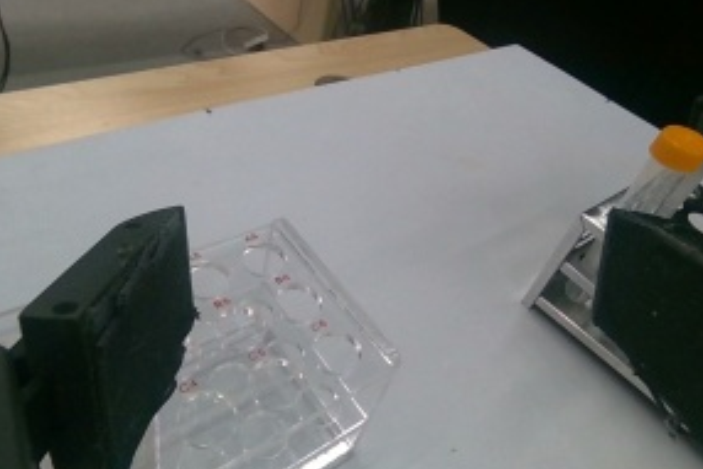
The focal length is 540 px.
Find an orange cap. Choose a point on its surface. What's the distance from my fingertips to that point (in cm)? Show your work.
Where the fingertips would meet: at (386, 240), depth: about 11.2 cm
Orange cap: at (682, 148), depth: about 22.4 cm
Ahead = object depth - fingertip depth = 22.4 - 11.2 = 11.2 cm
Right of the fingertips: about 13.5 cm
Down from the fingertips: about -3.7 cm
Total distance = sqrt(ahead^2 + right^2 + down^2) = sqrt(11.2^2 + 13.5^2 + (-3.7)^2) = 17.9 cm
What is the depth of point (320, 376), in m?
0.176
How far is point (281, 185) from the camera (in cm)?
35.2
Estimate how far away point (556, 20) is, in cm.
120.3
